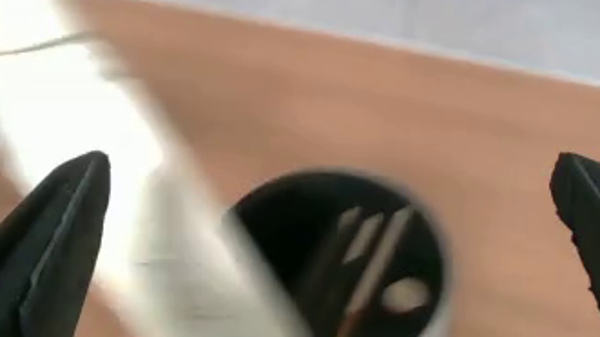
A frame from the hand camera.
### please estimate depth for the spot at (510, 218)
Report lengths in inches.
24.1 inches

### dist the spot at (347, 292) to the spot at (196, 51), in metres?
0.596 metres

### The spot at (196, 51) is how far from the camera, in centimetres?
85.9 centimetres

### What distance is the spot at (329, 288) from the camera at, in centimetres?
34.5 centimetres

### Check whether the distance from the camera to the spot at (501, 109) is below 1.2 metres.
yes

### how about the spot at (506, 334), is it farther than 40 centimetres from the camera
yes

